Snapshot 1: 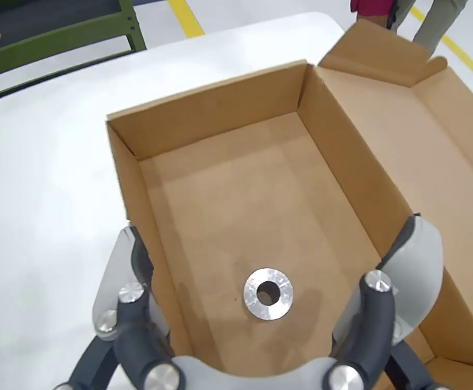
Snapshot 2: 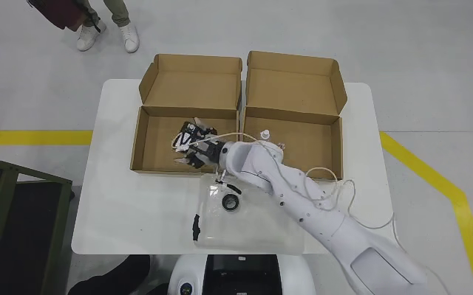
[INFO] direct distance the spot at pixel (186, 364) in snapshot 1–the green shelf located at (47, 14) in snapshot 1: 1.04m
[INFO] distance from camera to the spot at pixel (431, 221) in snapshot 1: 0.18m
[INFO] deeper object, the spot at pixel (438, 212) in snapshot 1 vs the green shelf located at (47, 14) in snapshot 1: The green shelf located at (47, 14) in snapshot 1
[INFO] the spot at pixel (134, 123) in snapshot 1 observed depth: 0.25m
